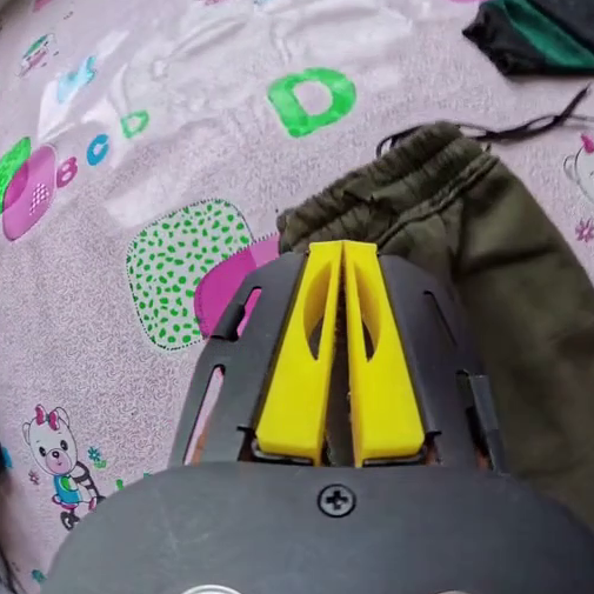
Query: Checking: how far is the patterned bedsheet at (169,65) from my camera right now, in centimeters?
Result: 35.8 centimeters
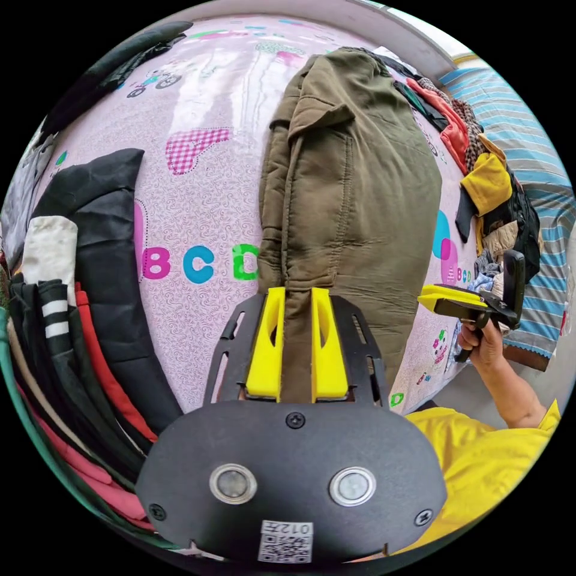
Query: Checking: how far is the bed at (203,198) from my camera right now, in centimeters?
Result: 16.9 centimeters
